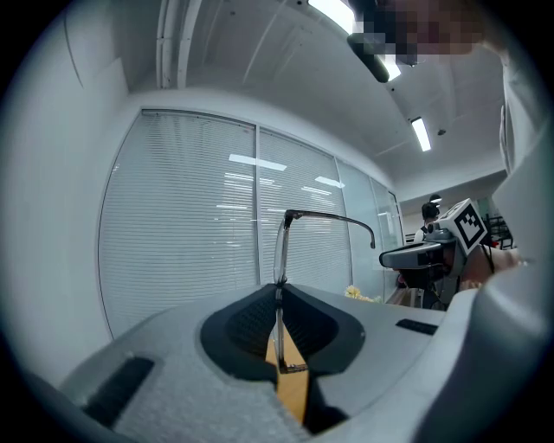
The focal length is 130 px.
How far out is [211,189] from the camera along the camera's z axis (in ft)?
2.642

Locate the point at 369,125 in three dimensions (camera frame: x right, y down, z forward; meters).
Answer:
(1.661, -1.734, 1.755)

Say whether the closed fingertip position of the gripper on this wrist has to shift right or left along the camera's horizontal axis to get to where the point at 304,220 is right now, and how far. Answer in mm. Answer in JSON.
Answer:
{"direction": "right", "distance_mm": 224}

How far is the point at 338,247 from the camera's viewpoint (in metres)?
1.250

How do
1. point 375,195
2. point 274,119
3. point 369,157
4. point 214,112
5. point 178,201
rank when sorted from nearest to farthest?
point 178,201 → point 214,112 → point 274,119 → point 375,195 → point 369,157

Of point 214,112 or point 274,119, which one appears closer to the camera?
point 214,112

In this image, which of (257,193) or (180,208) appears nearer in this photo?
(180,208)

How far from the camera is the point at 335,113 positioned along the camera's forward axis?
1.738m

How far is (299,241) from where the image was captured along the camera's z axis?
1.041 meters

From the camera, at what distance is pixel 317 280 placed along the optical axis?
105.5 cm

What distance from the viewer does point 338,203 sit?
1.390m

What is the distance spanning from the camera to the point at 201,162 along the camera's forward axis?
31.32 inches

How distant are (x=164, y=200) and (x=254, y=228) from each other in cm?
62.1

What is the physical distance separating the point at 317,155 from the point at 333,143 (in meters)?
0.547

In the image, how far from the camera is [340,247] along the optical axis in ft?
4.177

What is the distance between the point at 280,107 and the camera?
126.7 cm

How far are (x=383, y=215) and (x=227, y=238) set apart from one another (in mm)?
2613

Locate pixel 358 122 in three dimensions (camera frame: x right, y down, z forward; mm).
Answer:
(1432, -1731, 1752)

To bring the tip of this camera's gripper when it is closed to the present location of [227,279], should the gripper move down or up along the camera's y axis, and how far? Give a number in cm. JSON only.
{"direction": "down", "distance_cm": 32.3}

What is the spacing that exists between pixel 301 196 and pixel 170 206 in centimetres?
100.4

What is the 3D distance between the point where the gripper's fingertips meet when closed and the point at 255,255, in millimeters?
801

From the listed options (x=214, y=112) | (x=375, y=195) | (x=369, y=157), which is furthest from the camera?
(x=369, y=157)

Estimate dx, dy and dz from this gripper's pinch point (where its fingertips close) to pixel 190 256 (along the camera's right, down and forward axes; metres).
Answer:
(-0.524, 0.160, 0.563)

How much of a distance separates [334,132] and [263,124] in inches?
50.47

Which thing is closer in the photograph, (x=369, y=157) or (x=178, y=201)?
(x=178, y=201)

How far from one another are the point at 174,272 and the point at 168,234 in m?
0.220

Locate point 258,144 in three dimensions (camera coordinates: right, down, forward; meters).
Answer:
(-0.165, -0.665, 1.031)
